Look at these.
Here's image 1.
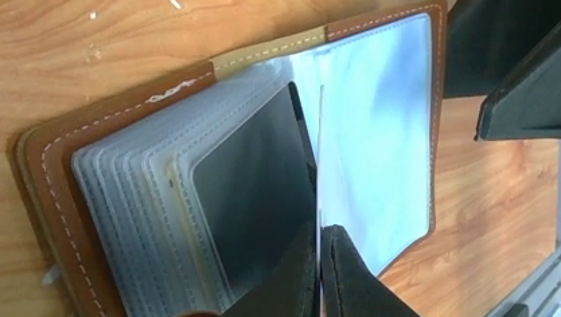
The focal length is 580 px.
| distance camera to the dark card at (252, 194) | 139 millimetres |
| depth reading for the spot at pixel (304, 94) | 162 millimetres |
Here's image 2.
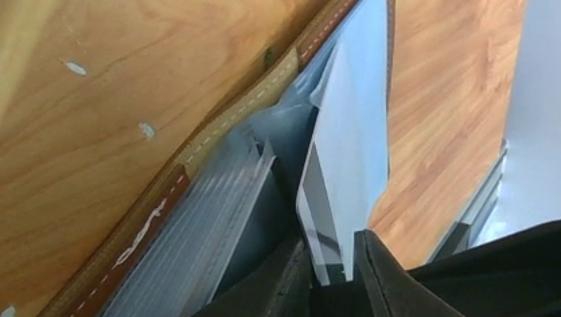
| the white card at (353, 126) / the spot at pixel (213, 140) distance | 62 millimetres |
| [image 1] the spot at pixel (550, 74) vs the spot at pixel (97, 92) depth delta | 54 millimetres |
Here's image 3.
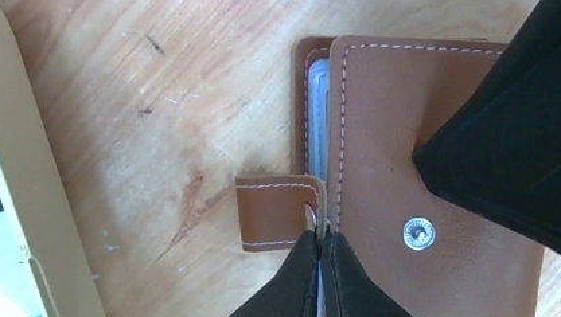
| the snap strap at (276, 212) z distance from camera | 158 millimetres |
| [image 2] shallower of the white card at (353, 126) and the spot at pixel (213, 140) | the spot at pixel (213, 140) |
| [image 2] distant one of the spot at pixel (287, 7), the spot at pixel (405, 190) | the spot at pixel (405, 190) |
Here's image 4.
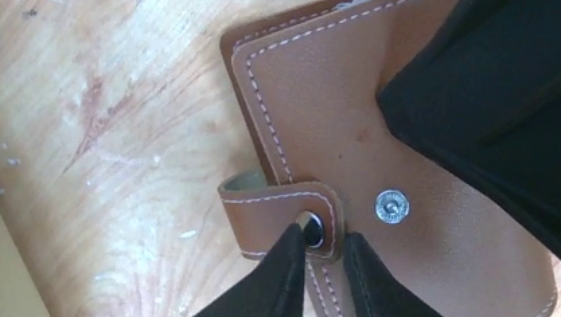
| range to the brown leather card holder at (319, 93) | 144 millimetres |
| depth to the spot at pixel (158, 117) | 166 millimetres |
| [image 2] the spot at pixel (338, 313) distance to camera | 145 millimetres |
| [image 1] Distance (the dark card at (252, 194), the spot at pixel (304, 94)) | 37 millimetres |
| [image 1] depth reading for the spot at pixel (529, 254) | 480 millimetres |
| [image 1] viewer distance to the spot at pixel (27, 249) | 120 millimetres |
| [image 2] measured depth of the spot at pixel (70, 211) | 102 millimetres |
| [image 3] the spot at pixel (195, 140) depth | 169 millimetres |
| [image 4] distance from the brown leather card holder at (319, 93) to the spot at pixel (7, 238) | 94 millimetres |
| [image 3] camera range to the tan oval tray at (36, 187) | 137 millimetres |
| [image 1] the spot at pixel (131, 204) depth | 119 millimetres |
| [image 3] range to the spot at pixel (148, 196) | 171 millimetres |
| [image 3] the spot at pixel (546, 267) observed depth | 191 millimetres |
